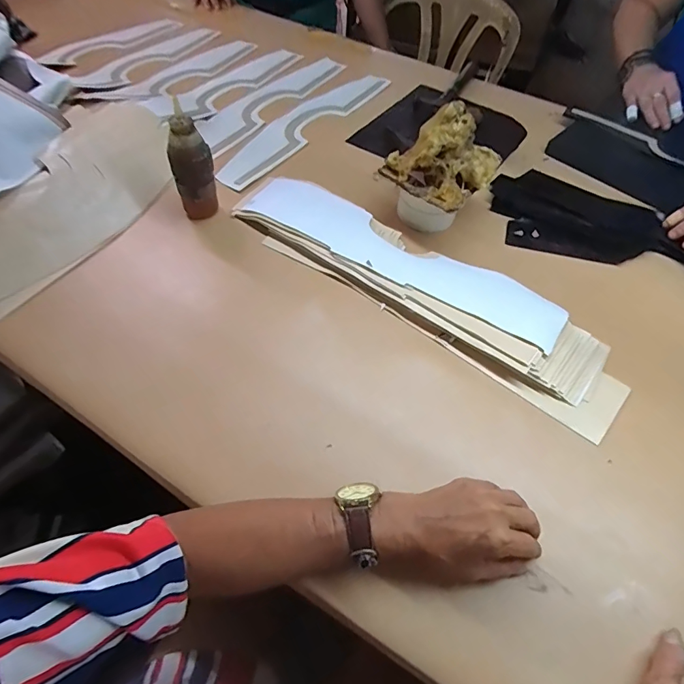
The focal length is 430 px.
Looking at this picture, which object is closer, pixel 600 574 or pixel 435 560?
pixel 435 560

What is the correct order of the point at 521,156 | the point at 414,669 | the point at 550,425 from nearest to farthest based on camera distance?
the point at 414,669
the point at 550,425
the point at 521,156

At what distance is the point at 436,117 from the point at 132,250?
0.422 m

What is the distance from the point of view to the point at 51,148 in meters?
0.558

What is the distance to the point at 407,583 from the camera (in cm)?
34.4

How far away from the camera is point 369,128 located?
2.467ft

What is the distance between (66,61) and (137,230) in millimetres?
525

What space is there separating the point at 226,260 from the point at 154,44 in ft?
2.096

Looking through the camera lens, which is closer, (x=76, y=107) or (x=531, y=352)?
(x=531, y=352)

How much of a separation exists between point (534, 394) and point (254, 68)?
0.813m

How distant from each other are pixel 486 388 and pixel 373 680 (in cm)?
33.5

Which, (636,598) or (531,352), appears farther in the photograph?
(531,352)

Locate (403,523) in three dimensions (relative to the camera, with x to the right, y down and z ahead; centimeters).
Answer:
(4.9, 14.5, 33.9)

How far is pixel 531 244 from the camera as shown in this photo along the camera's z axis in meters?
0.605

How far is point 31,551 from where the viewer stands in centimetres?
26.0

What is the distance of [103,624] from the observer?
0.252 meters

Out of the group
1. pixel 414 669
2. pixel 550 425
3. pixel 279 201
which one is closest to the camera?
pixel 414 669

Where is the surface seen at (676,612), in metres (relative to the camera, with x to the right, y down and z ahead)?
(0.275, 0.222, 0.350)

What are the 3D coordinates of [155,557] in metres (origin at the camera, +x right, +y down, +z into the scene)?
(-0.127, 0.146, 0.290)

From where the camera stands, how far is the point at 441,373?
0.485 meters

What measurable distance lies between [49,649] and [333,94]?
0.869 metres

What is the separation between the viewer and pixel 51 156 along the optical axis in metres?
0.547

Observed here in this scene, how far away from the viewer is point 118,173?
56.4cm
